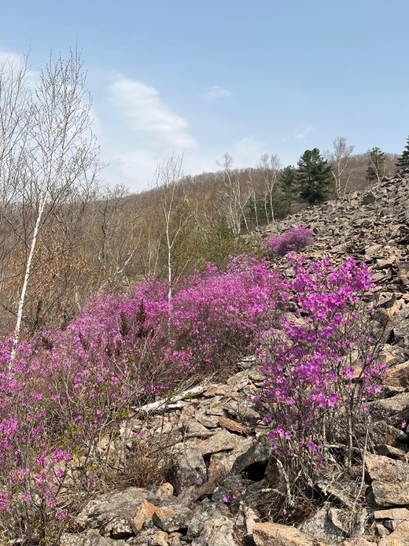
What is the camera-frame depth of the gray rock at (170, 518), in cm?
332.6
